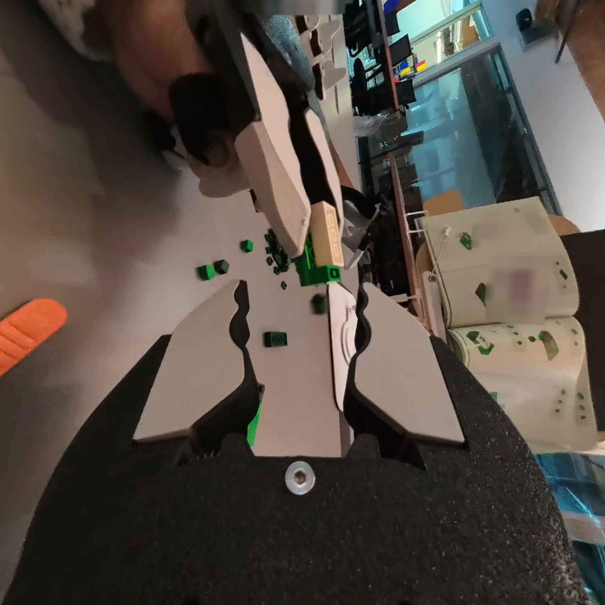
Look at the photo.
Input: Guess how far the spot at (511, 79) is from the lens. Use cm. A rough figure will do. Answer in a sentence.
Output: From the viewpoint of this photo, the spot at (511, 79) is 387 centimeters away.
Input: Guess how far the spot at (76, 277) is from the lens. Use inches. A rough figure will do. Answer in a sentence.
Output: From where the picture was taken, the spot at (76, 277) is about 5 inches away.
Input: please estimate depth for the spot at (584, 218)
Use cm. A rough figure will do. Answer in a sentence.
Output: From the viewpoint of this photo, the spot at (584, 218) is 304 centimeters away.
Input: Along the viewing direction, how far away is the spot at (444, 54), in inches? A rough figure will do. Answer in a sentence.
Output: The spot at (444, 54) appears at a camera distance of 185 inches.
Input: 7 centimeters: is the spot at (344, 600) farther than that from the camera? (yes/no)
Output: no
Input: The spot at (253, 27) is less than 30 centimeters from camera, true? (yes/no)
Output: yes
